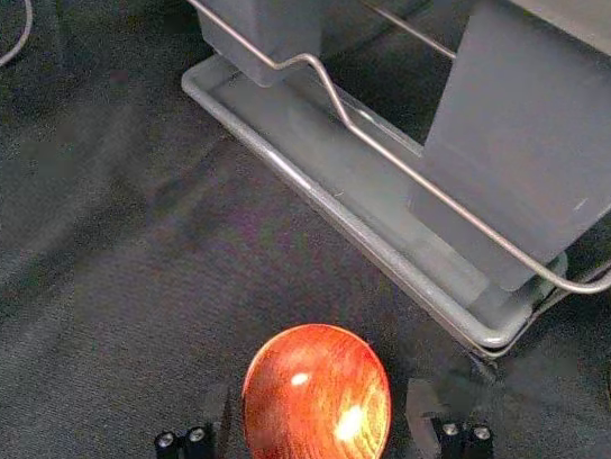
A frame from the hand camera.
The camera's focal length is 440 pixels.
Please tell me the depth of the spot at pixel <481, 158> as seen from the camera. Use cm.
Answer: about 14.5 cm
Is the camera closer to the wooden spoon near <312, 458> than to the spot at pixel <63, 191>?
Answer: yes
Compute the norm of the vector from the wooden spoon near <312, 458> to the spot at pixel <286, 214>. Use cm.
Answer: about 12.1 cm
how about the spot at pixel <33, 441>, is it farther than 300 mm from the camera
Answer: no
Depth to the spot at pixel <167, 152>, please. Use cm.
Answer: about 26.3 cm
